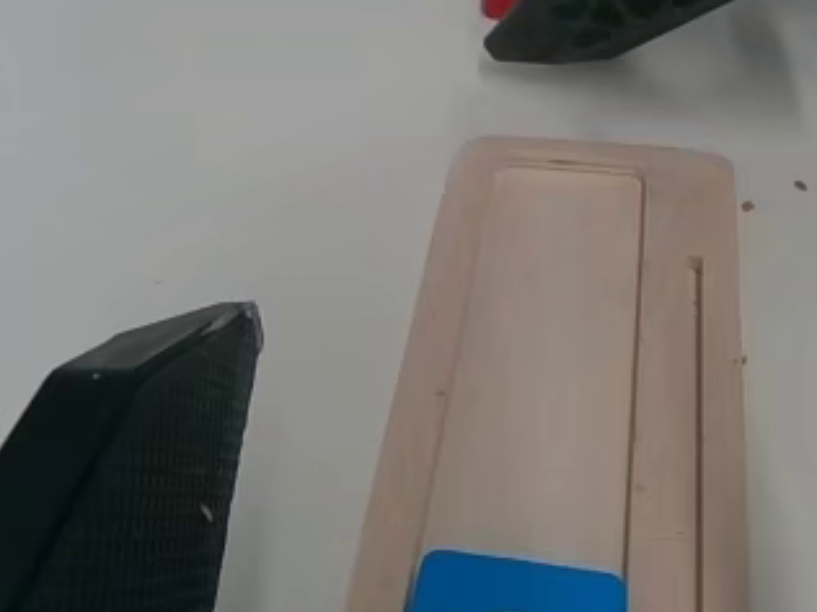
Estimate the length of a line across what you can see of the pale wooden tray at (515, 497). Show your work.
Actual span ≈ 5.6 cm
Edges: (371, 497), (743, 497)
Span in the image = 743 − 371 = 372 px
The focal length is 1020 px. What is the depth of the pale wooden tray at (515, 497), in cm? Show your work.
Distance = focal length × actual span ÷ span in the image = 1020 × 5.6 ÷ 372 = 15.4 cm
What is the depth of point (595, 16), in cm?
22.3
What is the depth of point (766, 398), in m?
0.171
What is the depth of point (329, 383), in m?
0.174
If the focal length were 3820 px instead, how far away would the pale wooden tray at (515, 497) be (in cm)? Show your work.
Distance = focal length × actual span ÷ span in the image = 3820 × 5.6 ÷ 372 = 57.5 cm
